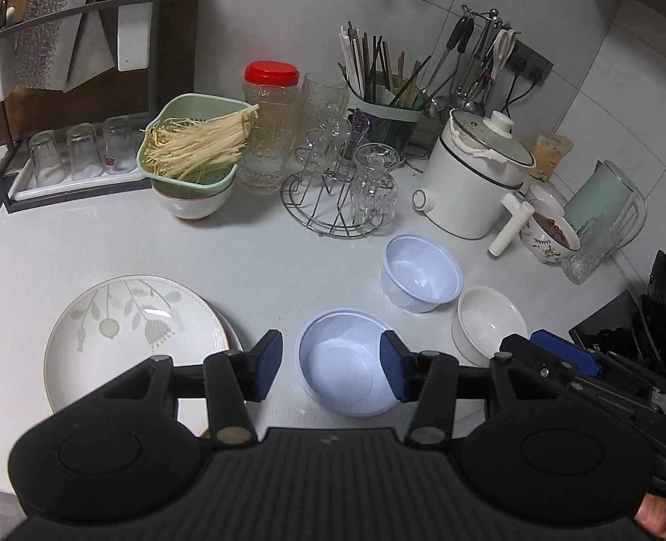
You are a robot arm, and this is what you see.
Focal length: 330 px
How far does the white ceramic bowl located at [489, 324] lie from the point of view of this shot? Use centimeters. 43.9 centimeters
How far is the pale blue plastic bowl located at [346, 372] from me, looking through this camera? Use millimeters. 349 millimeters
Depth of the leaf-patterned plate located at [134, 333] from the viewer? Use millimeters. 286 millimeters
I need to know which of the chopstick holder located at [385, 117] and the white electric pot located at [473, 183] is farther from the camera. the chopstick holder
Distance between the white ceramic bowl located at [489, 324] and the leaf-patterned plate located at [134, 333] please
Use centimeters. 45.4 centimeters
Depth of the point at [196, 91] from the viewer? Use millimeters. 490 millimeters
